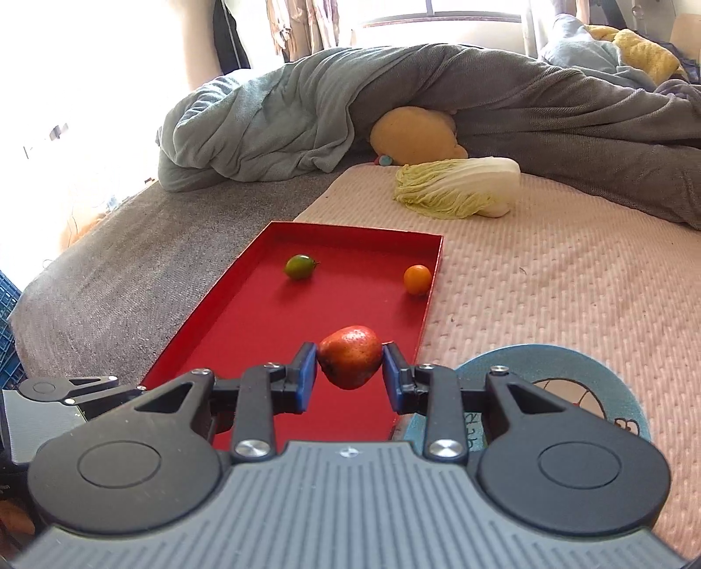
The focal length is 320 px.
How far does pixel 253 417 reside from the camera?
68 millimetres

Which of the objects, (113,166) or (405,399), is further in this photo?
(113,166)

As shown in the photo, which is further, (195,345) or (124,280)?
(124,280)

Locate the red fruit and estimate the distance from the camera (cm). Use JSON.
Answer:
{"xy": [349, 357], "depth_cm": 13.1}

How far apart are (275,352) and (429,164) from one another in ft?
1.152

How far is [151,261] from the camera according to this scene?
0.527 meters

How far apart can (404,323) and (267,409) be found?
265 mm

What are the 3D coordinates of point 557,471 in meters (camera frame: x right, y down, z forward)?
(0.038, 0.036, 0.043)

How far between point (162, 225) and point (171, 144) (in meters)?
0.208

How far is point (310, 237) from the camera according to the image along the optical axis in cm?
44.5

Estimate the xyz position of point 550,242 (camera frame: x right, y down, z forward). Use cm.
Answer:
(26.5, -4.2, 37.2)

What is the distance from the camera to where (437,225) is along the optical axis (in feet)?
1.451

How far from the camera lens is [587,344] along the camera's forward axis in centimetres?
25.4

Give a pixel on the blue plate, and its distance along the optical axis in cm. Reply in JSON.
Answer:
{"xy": [612, 393], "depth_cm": 19.1}

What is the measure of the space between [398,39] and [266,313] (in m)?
2.316

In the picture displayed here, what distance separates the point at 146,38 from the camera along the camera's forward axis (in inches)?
53.38

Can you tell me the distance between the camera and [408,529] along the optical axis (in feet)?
0.122

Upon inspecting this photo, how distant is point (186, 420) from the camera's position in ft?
0.202

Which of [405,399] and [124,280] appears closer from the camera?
[405,399]
